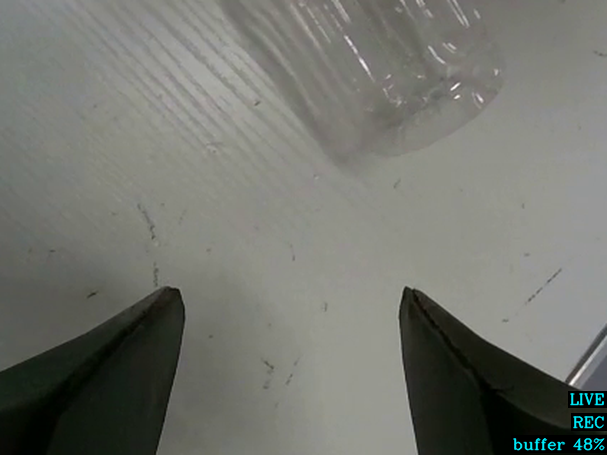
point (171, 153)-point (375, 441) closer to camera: point (171, 153)
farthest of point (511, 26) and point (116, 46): point (511, 26)
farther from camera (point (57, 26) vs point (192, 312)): point (192, 312)
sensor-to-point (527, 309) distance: 0.299m
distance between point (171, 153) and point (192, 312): 0.067m
